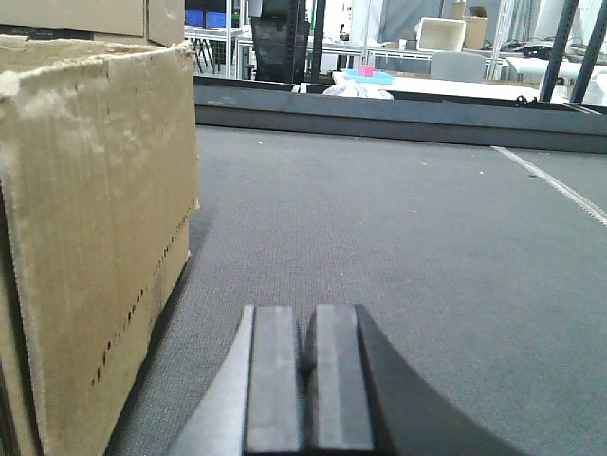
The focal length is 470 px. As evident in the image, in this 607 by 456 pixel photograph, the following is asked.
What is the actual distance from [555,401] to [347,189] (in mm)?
417

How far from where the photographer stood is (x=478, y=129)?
3.376 ft

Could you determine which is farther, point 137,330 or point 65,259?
point 137,330

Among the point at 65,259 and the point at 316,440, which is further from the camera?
the point at 65,259

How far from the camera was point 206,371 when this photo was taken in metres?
0.32

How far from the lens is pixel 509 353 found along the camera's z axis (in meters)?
0.36

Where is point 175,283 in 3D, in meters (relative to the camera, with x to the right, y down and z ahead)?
(-0.115, 0.064, 0.424)

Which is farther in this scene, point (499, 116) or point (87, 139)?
point (499, 116)

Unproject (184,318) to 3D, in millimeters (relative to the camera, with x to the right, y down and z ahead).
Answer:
(-95, 85, 375)

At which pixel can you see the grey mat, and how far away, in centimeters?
[398,218], 59.5 centimeters

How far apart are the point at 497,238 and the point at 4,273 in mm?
526

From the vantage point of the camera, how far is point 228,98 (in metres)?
1.02

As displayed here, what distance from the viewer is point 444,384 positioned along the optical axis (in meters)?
0.33

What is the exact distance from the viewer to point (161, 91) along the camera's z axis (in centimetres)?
30.2

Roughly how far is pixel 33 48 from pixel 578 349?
49.7 cm

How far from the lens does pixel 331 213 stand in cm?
60.0

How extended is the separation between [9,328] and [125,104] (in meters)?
0.13

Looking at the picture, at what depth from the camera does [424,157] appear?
2.903ft
